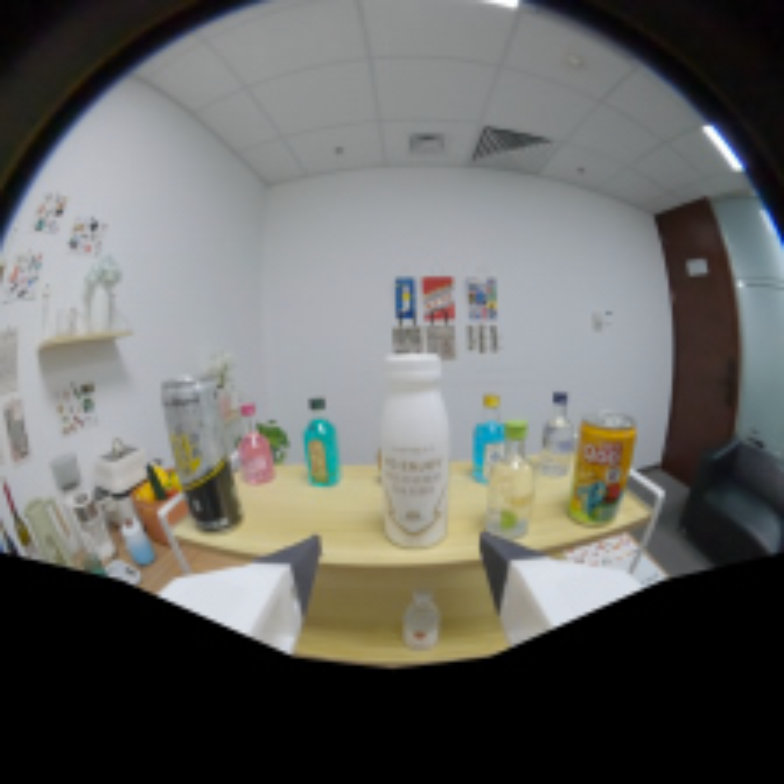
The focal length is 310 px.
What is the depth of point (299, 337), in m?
2.04
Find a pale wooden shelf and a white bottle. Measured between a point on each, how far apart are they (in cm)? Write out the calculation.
Pale wooden shelf: at (351, 533), depth ≈ 24.5 cm
White bottle: at (414, 453), depth ≈ 20.6 cm
Gap across the image ≈ 9.5 cm
Depth gap = 24.5 - 20.6 = 3.9 cm
Distance = √(gap across the image² + depth gap²) = √(9.5² + 3.9²) = 10.3 cm
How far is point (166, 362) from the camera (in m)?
1.05
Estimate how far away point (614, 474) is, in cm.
19.3
